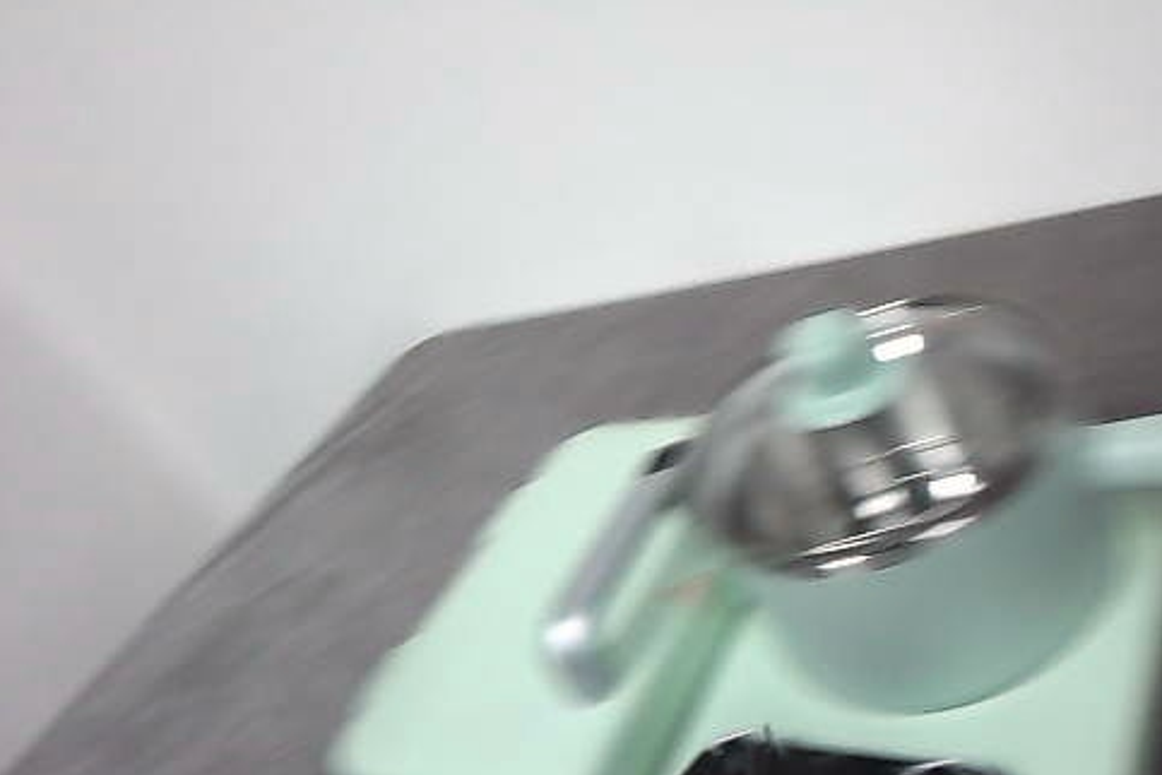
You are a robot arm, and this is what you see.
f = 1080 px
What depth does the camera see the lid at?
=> 41.7 centimetres.
